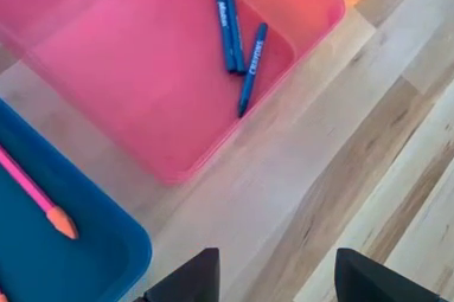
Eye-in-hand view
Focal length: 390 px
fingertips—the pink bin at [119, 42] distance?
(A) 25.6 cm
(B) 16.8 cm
A
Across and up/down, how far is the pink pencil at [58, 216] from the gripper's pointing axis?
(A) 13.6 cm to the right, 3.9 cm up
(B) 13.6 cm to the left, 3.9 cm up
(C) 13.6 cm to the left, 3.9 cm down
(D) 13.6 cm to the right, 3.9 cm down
C
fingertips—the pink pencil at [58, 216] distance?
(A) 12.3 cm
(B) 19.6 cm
B
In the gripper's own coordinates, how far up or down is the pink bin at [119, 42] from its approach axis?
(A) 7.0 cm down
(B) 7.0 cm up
B
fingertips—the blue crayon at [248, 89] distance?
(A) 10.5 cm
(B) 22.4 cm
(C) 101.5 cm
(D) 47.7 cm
B
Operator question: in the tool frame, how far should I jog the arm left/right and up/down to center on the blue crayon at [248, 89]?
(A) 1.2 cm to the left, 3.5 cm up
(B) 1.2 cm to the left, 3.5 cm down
A
